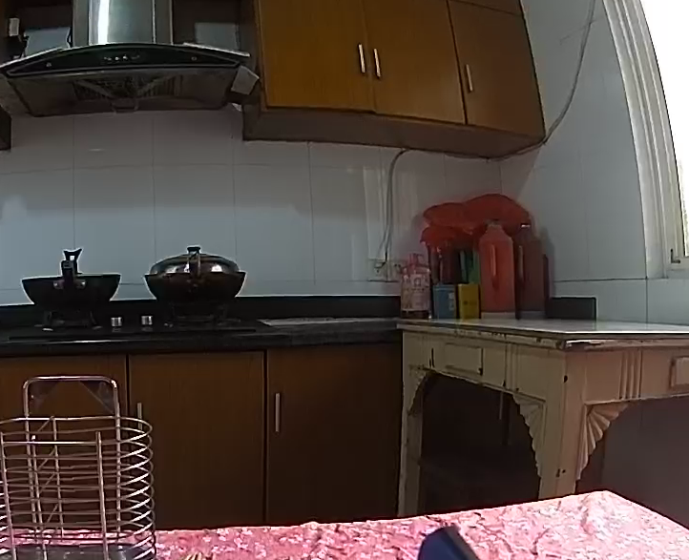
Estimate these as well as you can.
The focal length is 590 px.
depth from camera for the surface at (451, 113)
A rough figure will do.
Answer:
7 ft
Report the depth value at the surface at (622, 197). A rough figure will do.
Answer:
6 ft
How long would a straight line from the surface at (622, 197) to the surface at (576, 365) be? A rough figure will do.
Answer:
4 ft
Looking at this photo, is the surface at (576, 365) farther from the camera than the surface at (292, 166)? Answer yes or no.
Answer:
No
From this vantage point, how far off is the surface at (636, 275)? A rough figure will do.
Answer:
6 ft
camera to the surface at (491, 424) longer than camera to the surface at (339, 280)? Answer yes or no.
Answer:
No
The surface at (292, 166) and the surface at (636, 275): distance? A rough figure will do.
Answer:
4 ft
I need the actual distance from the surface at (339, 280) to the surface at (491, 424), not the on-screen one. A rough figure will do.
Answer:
3 ft
